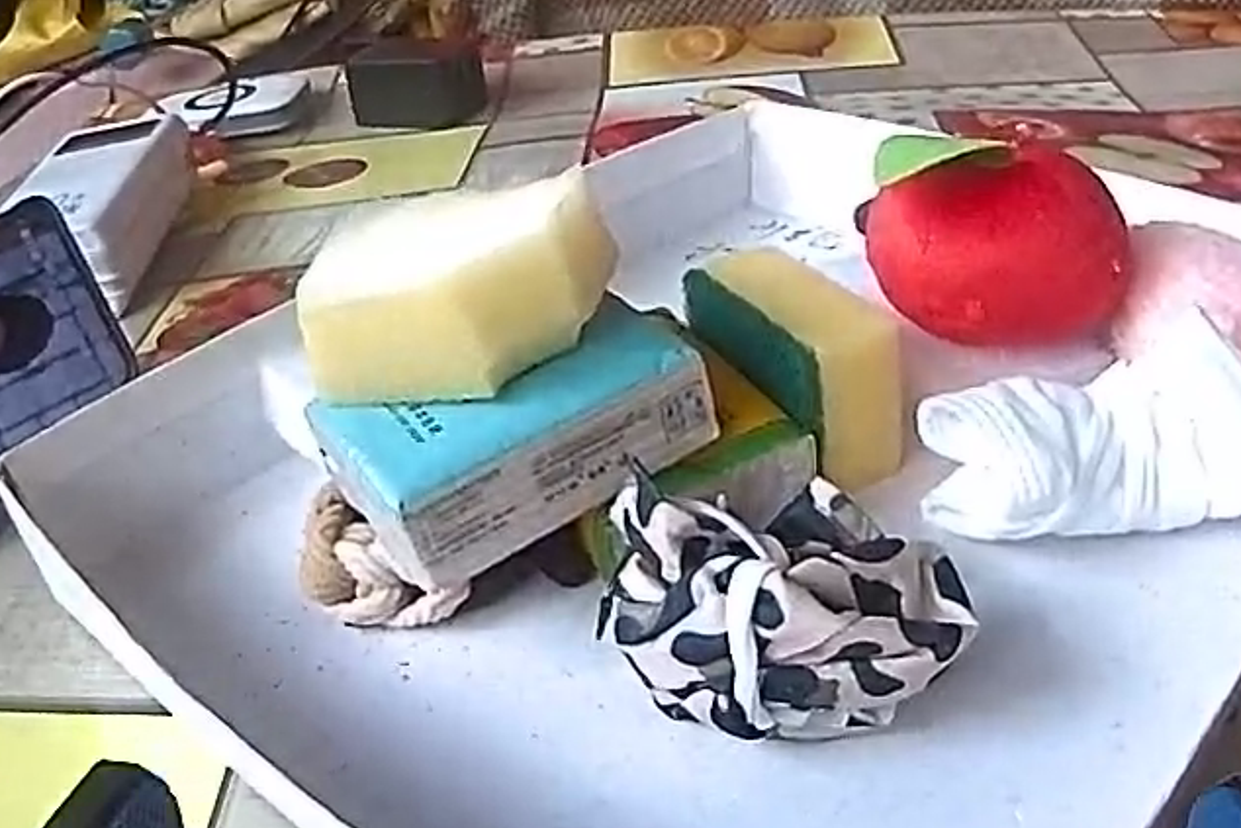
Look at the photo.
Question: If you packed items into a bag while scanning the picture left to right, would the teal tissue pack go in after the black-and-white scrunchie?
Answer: no

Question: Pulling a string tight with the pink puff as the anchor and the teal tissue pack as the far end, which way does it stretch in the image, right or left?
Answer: left

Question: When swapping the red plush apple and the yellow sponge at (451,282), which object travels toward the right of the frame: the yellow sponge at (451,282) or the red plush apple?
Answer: the yellow sponge

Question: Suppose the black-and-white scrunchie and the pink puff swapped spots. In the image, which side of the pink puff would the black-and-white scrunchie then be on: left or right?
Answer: right

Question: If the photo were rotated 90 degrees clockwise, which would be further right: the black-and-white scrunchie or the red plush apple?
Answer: the red plush apple

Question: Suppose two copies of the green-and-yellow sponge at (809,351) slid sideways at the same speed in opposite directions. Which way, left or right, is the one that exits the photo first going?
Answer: right

